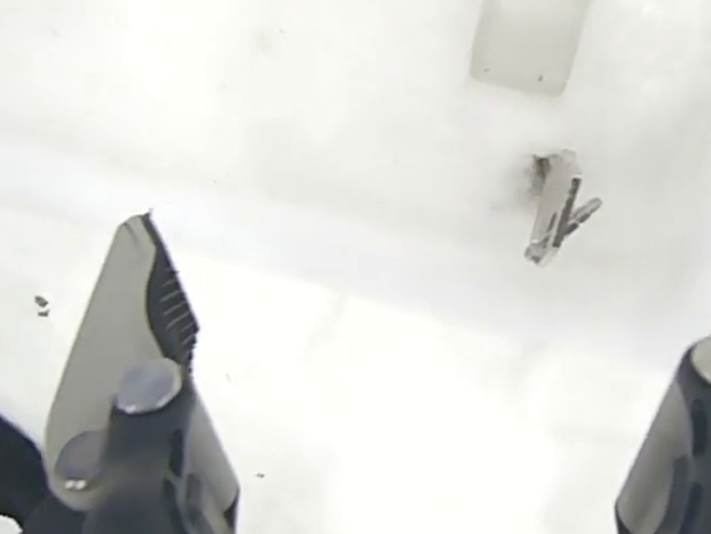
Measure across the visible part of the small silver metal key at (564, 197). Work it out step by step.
Real size ≈ 2.3 cm
Edges: (560, 246), (569, 151)
Apparent size = √((569 − 560)² + (246 − 151)²) = 95 px
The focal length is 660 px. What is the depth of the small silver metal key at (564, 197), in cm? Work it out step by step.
Distance from the camera = focal length × real size ÷ apparent size = 660 × 2.3 ÷ 95 = 16.0 cm
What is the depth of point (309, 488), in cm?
26.3
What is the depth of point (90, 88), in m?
0.171
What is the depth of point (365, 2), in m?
0.154
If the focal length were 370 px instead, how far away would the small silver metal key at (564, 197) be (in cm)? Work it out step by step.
Distance from the camera = focal length × real size ÷ apparent size = 370 × 2.3 ÷ 95 = 9.0 cm
